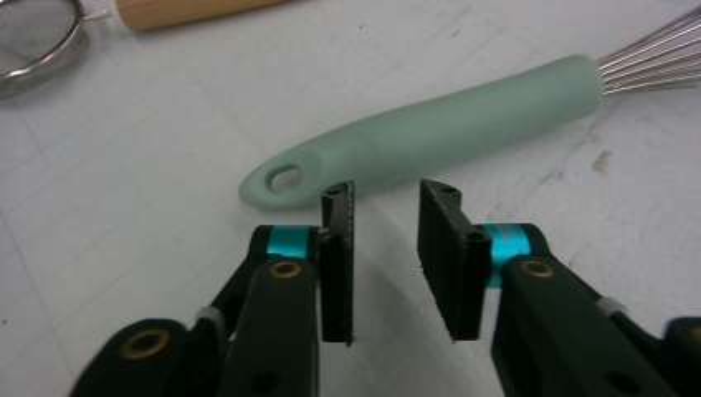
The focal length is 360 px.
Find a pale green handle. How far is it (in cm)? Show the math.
Pixel: (391, 146)
Endpoints: (240, 192), (600, 85)
Size in the image = √((600 − 240)² + (192 − 85)²) = 376 px
Physical size ≈ 12.9 cm
Distance = focal length × physical size ÷ size in the image = 360 × 12.9 ÷ 376 = 12.4 cm
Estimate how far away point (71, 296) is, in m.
0.125
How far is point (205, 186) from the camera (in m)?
0.140
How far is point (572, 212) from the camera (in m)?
0.118
